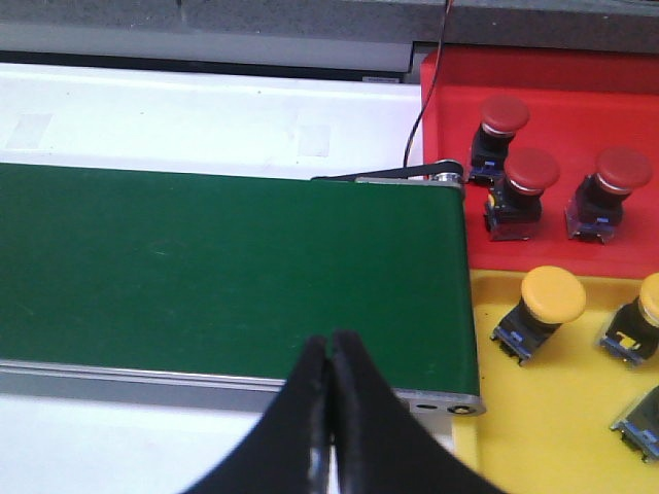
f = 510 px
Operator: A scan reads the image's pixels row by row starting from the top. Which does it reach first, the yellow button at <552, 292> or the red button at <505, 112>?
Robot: The red button.
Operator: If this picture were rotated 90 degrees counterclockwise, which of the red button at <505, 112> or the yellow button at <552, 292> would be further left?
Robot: The red button.
